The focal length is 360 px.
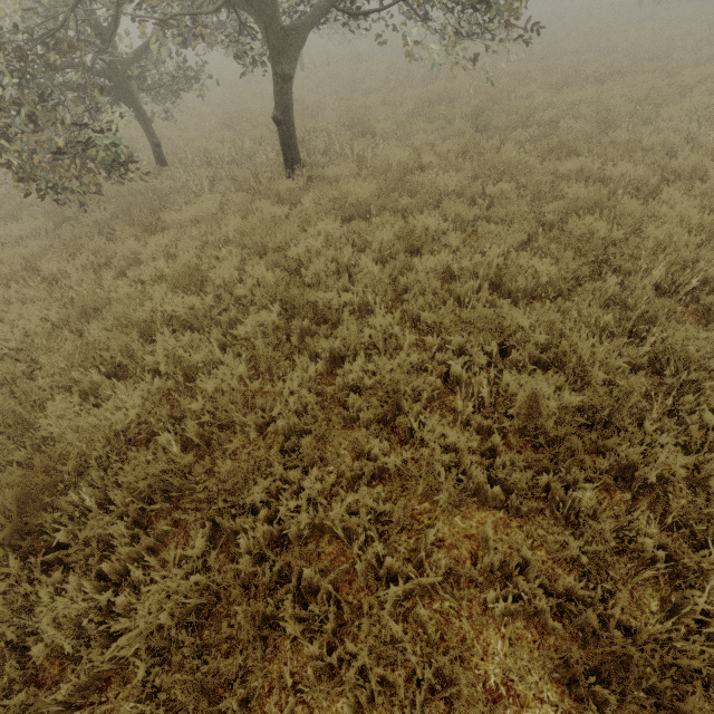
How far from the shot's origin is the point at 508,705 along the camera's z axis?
214cm

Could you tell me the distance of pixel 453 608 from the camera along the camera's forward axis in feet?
8.23

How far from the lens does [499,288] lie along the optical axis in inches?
193

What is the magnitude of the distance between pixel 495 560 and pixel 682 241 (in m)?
4.44

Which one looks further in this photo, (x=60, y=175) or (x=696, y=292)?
(x=60, y=175)

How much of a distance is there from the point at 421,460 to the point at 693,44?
20.7 m

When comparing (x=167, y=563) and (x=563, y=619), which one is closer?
(x=563, y=619)

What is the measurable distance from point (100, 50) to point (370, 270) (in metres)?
8.21

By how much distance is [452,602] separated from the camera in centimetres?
253

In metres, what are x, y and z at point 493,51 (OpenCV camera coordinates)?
(3.03, -6.77, 7.92)

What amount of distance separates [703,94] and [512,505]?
506 inches

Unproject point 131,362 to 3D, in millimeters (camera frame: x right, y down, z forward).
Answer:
(-2731, 61, 4316)

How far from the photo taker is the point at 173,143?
35.9 feet

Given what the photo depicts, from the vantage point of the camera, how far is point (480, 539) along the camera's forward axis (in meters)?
2.80

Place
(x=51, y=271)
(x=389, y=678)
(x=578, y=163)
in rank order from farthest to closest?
(x=578, y=163) > (x=51, y=271) > (x=389, y=678)

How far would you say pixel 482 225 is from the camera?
5.95 metres

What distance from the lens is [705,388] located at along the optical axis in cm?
311

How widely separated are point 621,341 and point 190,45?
13.7 metres

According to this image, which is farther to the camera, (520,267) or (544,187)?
(544,187)

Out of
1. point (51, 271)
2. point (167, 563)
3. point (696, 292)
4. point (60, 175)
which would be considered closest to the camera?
point (167, 563)

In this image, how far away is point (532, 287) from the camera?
15.0 ft

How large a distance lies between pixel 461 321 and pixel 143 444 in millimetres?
3775

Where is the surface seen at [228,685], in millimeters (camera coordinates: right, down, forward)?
(-826, 2107, 2289)
